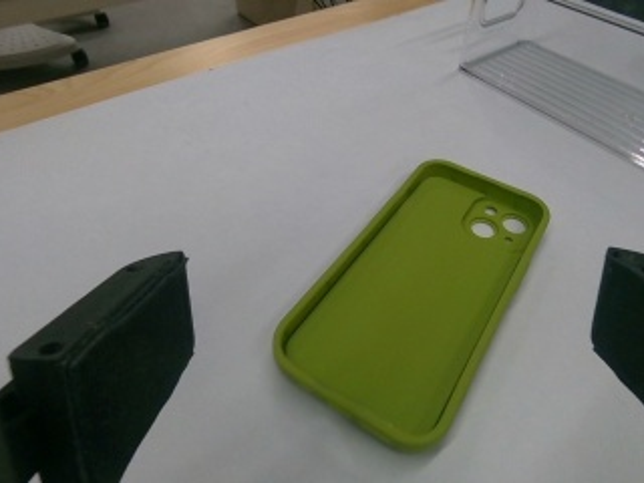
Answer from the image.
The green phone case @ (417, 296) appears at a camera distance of 20.3 centimetres.
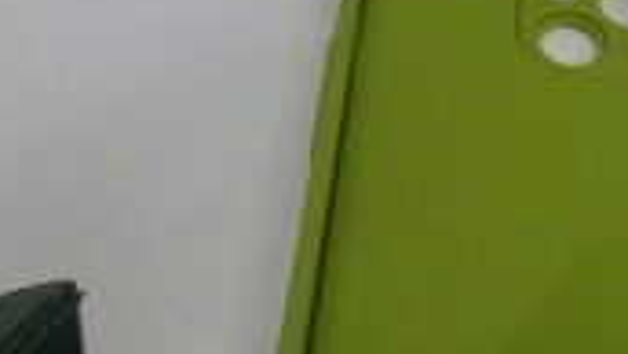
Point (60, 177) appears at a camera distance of 15.4 centimetres.
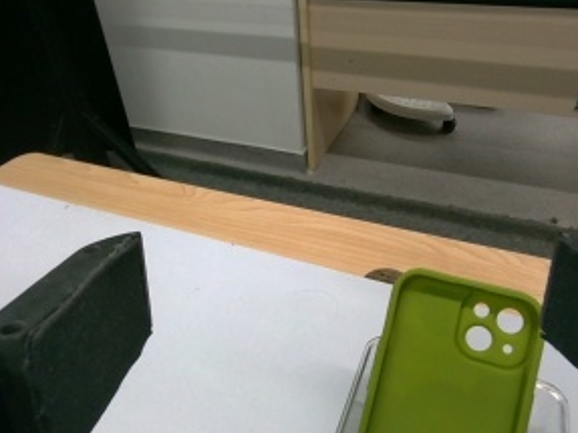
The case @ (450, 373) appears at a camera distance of 22.0 centimetres.
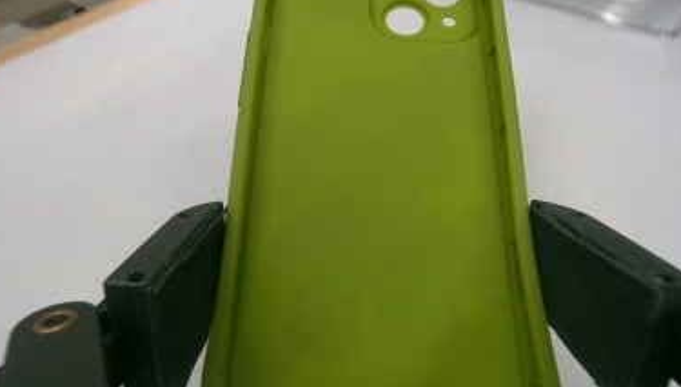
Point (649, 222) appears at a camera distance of 16.1 centimetres.
